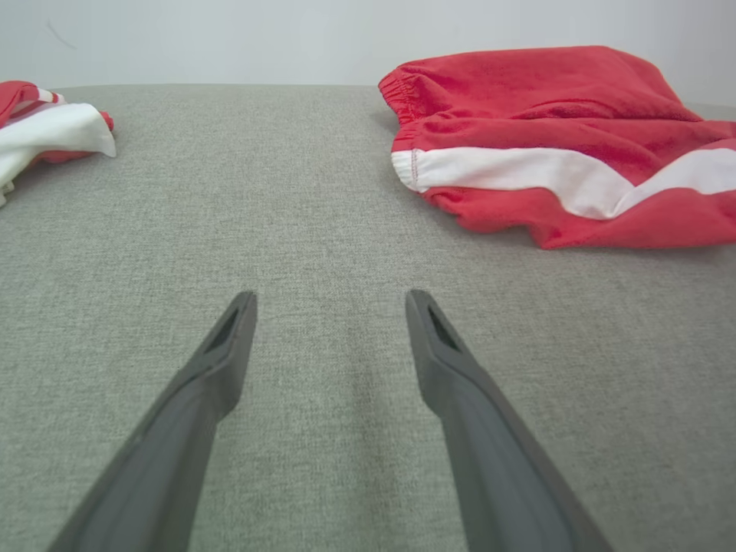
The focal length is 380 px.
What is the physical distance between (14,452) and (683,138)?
1.177ft

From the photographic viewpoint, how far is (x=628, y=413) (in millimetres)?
150

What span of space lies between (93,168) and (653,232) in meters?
0.304

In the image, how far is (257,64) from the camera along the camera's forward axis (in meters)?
0.491

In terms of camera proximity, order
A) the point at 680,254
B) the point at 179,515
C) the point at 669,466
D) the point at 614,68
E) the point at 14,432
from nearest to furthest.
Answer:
the point at 179,515 → the point at 14,432 → the point at 669,466 → the point at 680,254 → the point at 614,68

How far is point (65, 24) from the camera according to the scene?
410 millimetres

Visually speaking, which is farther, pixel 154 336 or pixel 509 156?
pixel 509 156

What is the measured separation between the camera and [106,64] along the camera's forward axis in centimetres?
44.8

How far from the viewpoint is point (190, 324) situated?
0.143 m

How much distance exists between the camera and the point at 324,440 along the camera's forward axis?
5.00 inches

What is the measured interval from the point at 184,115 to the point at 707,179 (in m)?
0.325

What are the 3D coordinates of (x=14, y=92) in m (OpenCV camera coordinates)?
(-0.203, -0.106, 0.185)

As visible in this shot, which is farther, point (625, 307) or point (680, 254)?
point (680, 254)

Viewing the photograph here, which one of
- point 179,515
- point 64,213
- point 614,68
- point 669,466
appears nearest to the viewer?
point 179,515

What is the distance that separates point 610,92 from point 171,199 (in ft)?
0.842

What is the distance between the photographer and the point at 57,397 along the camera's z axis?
0.120 metres

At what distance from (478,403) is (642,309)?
151 mm

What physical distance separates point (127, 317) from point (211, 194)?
0.269 ft

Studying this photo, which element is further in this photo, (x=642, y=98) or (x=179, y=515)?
(x=642, y=98)

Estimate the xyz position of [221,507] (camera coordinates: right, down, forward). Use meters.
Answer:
(-0.045, 0.071, 0.111)

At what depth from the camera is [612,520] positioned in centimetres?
12.6

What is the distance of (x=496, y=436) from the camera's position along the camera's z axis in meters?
0.066

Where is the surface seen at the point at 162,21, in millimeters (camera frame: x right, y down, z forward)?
(-260, -325, 434)
